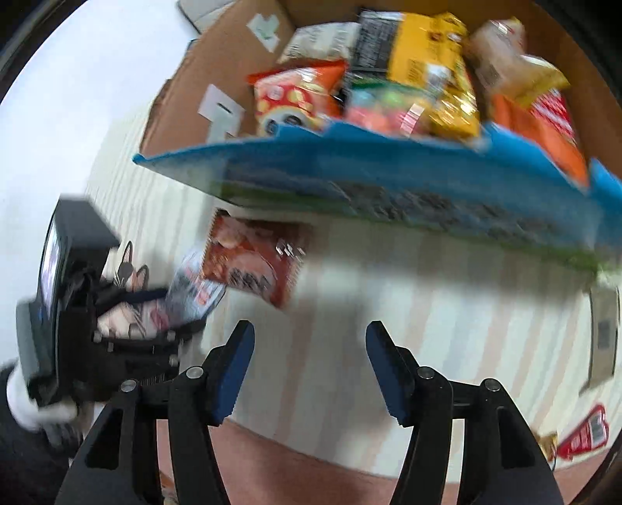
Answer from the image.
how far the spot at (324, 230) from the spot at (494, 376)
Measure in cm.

The distance is about 15.7 centimetres.

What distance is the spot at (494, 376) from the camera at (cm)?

It's roughly 11.0 centimetres from the lens.

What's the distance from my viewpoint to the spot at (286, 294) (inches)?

Its depth is about 6.4 inches.

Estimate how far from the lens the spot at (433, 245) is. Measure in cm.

Approximately 13.4 centimetres.

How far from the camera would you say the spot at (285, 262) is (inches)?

6.5 inches from the camera.

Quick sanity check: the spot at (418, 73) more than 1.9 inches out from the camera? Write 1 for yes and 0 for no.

1

